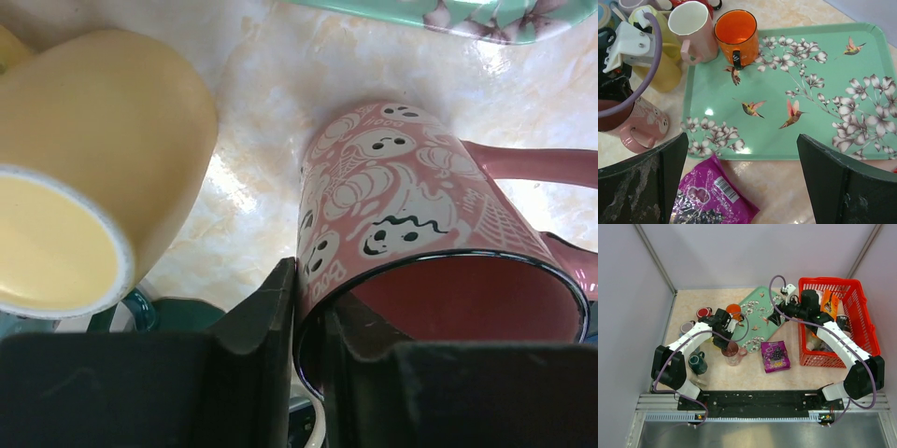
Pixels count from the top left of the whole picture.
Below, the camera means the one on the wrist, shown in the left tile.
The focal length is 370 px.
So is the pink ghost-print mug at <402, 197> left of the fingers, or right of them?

Right

